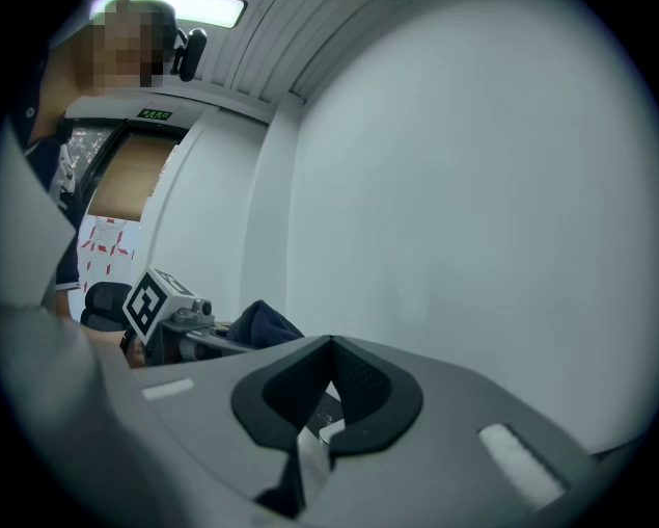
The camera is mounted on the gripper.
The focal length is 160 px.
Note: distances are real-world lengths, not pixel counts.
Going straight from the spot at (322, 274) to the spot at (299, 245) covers 0.206 meters.
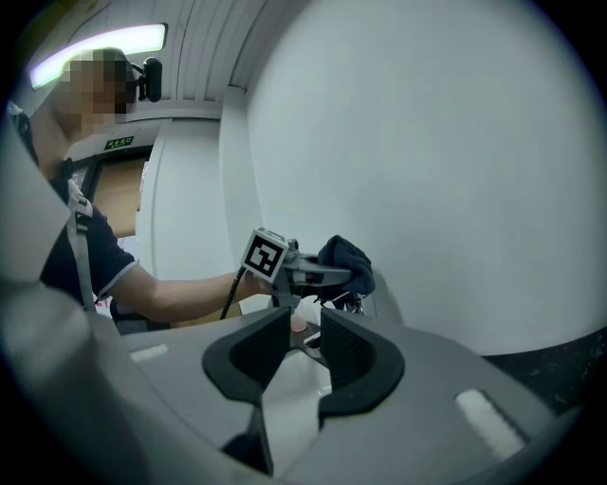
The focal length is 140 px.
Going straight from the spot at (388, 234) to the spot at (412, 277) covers 0.094 meters.
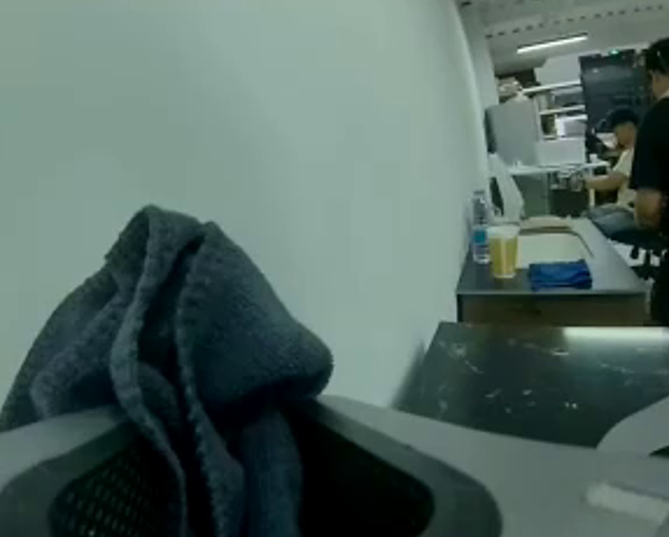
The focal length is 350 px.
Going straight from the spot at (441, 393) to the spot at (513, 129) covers 3.953 meters.
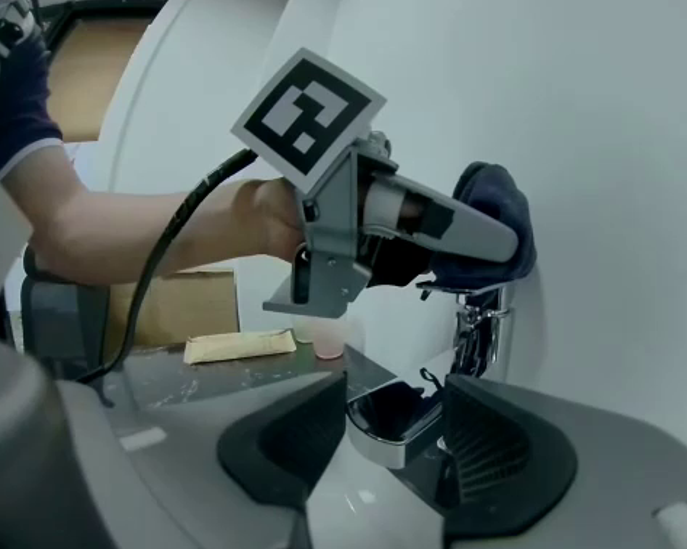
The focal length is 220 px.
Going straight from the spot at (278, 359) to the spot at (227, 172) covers 0.335 meters.
